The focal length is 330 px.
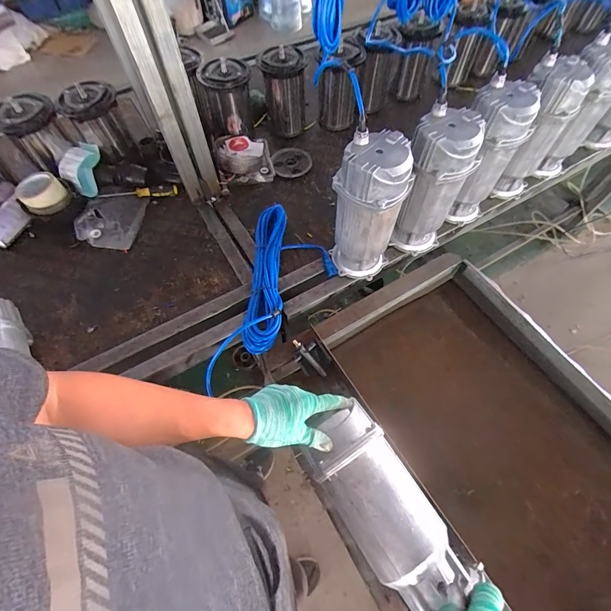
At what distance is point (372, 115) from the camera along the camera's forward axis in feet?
3.885

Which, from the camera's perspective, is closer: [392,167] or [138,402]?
[138,402]

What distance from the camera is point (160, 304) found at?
76.3 centimetres

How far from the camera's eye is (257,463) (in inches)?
50.43

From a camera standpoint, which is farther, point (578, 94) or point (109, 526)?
point (578, 94)

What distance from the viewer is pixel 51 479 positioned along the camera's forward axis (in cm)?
19.8

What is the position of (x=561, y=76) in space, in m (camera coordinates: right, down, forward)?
(0.542, -0.484, 0.694)

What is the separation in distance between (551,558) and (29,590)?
94.1 cm

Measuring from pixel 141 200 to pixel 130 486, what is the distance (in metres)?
0.854

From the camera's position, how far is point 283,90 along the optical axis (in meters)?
0.961

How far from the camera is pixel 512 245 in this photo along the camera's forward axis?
5.450ft

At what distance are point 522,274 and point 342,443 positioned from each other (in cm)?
176.0

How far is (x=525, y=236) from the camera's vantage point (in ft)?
5.480

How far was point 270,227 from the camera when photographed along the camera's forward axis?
0.796 m

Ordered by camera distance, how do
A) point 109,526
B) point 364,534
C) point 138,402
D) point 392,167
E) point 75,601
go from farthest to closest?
point 392,167, point 364,534, point 138,402, point 109,526, point 75,601

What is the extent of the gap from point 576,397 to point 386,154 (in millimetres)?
666

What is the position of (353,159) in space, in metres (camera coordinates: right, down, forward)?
(0.080, -0.245, 0.553)

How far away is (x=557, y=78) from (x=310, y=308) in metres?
0.710

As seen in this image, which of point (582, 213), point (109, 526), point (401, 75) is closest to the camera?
point (109, 526)

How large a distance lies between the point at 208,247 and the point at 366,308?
0.426 m

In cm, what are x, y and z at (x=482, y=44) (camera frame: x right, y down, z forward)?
(63.2, -93.2, 117.3)

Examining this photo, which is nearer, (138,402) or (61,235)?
(138,402)

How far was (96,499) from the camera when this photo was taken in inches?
8.35
